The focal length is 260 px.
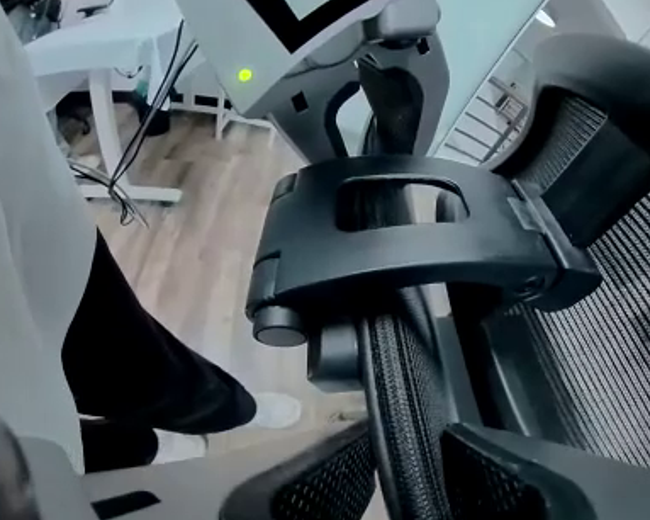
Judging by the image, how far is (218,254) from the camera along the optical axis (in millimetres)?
1062

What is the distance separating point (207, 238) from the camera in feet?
3.590

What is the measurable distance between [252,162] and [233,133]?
0.322 metres

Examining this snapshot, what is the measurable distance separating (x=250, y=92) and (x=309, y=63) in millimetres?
28

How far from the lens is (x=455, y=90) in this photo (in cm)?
148.1

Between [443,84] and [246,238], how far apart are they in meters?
1.078

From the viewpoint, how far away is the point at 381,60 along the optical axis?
115mm

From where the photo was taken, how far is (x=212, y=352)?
83.1 centimetres

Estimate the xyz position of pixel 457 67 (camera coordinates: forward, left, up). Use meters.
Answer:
(1.354, -0.760, 1.313)

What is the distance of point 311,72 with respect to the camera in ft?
0.359

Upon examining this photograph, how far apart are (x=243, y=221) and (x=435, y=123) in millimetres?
1117

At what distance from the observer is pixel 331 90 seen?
12.2cm

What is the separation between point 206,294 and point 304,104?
37.21 inches

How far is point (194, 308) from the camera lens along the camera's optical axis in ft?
2.985

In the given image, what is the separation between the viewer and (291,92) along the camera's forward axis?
116 mm

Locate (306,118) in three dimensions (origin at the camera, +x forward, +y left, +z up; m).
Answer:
(0.133, 0.013, 0.074)

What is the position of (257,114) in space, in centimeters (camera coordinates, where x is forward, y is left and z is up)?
(11.9, 3.5, 6.8)
